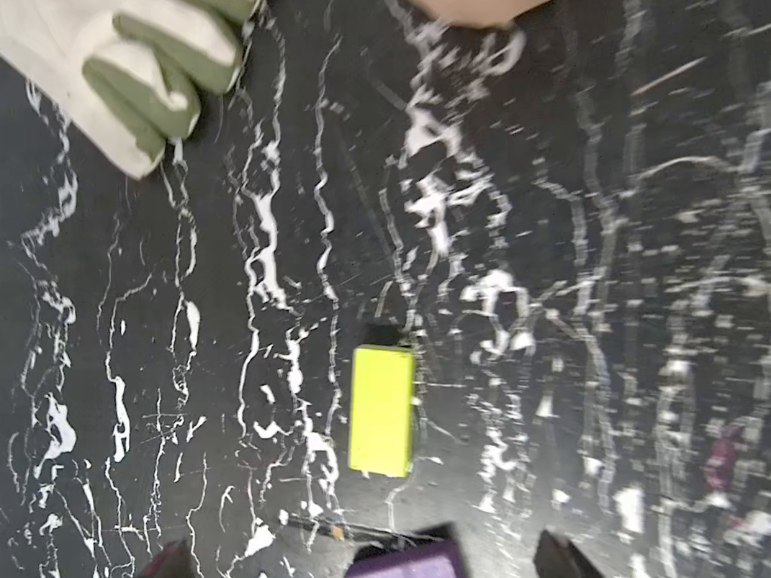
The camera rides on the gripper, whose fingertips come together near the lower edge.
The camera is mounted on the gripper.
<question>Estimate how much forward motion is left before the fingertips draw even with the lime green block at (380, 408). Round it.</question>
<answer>Approximately 13 cm</answer>
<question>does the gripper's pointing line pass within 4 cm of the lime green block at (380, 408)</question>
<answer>No</answer>
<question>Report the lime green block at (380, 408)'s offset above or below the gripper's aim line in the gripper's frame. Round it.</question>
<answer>Down by 7 cm</answer>
